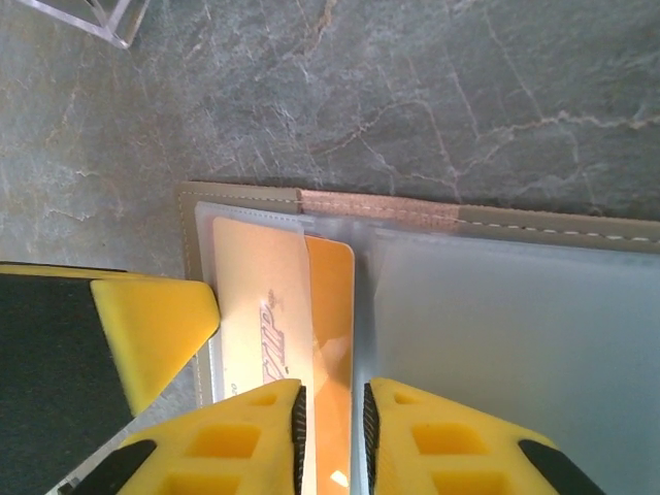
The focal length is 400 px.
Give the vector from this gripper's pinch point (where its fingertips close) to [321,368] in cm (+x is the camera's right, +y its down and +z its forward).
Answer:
(-0.4, -0.1, 1.9)

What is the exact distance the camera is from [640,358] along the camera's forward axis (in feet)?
0.22

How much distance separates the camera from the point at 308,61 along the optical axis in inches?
3.73

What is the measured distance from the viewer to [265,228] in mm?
116

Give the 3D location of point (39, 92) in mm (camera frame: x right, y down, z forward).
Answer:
(-143, -74, 194)

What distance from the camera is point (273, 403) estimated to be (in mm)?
78

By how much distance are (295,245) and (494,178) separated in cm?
5.4

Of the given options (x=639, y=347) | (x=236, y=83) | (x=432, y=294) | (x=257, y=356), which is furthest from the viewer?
(x=257, y=356)

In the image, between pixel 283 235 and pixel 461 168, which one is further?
pixel 283 235

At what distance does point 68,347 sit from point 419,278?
82 millimetres

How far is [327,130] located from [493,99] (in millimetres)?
39

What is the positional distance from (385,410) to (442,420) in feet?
0.03

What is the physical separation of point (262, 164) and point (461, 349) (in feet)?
0.23

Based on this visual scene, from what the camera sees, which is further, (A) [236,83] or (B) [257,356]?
(B) [257,356]

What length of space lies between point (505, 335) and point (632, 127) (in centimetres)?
4.2

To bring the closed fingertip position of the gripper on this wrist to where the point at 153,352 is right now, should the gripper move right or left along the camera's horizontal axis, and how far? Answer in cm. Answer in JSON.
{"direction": "left", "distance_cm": 4.8}

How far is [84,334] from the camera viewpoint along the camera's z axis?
0.310 ft

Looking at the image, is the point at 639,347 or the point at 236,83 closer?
the point at 639,347

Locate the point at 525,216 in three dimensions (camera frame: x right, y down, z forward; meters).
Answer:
(0.035, -0.005, 0.074)

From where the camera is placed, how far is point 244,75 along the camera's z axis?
108 millimetres

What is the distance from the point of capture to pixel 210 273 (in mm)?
141

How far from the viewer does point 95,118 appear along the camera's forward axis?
0.17 metres

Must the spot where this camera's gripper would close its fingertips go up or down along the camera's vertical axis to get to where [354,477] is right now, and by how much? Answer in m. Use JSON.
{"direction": "down", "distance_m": 0.032}

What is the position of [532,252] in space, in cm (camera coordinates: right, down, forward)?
(3.7, 0.1, 7.4)

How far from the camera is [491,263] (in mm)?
79

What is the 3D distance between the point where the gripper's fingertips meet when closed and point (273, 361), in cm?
3.9

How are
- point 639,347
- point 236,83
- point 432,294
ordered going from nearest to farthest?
point 639,347 < point 432,294 < point 236,83
